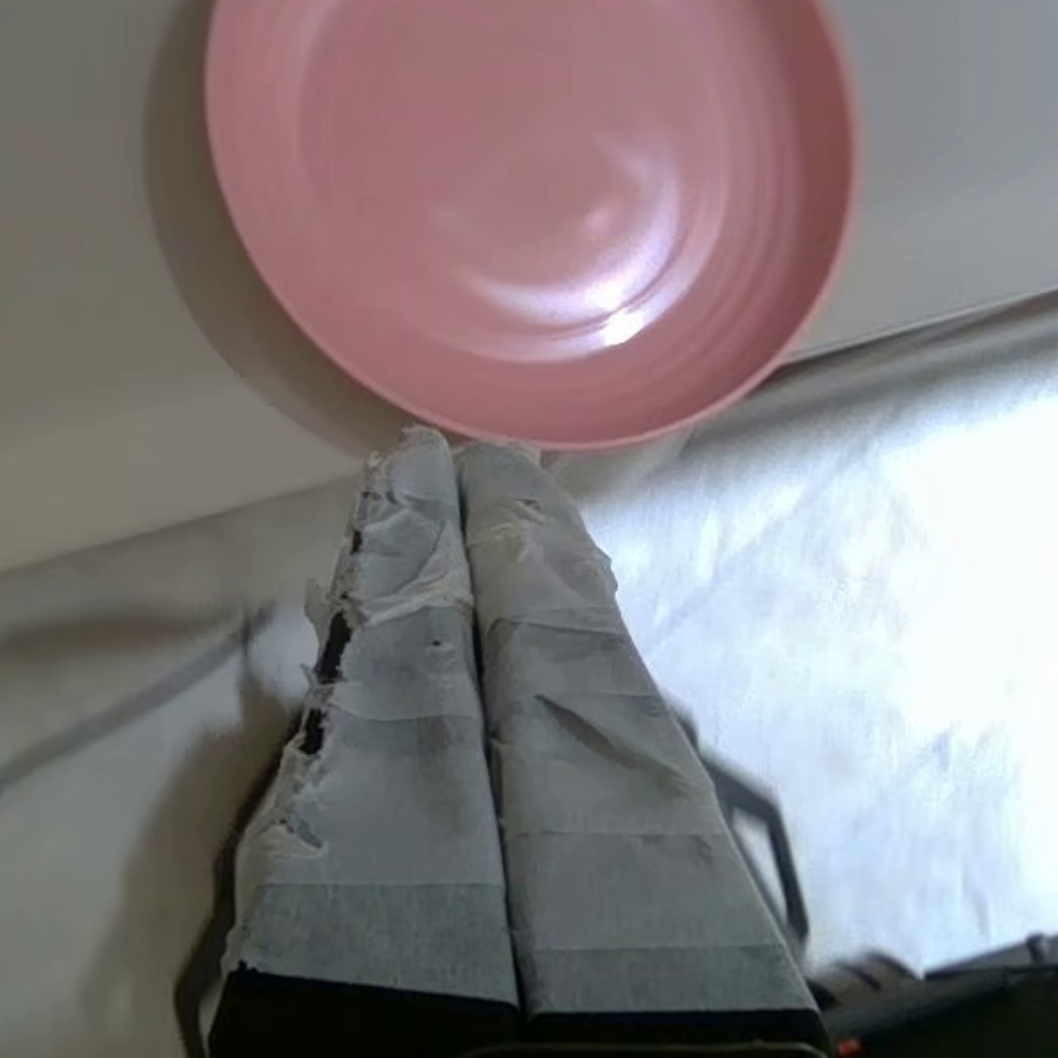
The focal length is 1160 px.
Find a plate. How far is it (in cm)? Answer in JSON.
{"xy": [529, 164], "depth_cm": 36.8}
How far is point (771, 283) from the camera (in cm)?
37.2
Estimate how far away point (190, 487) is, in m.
0.332
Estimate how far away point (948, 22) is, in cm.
40.8
